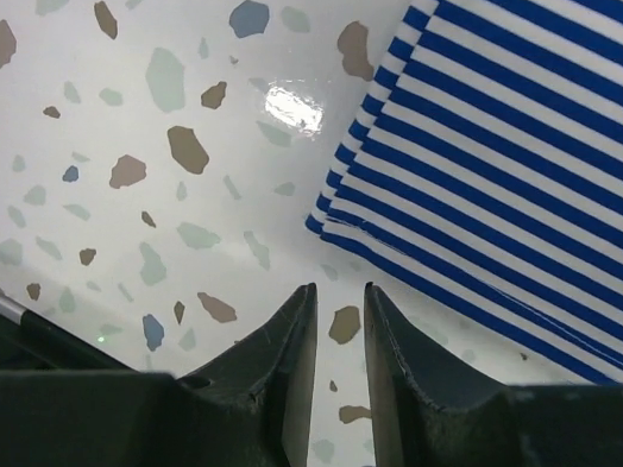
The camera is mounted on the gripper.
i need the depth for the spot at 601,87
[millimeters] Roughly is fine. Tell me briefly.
Measured from the camera, the spot at 601,87 is 138 mm away.
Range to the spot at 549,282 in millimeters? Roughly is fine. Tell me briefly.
The range from the camera to the spot at 549,282 is 163 mm.
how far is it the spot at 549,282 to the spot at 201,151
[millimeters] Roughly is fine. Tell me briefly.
The 3D distance between the spot at 549,282 and the spot at 201,151 comes to 144 mm.
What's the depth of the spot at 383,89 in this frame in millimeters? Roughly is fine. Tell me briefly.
From where the picture was taken, the spot at 383,89 is about 160 mm away.
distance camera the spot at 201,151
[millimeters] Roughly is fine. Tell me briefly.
The depth of the spot at 201,151 is 194 mm.
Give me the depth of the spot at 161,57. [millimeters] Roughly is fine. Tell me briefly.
Relative to the camera, the spot at 161,57 sits at a depth of 185 mm.
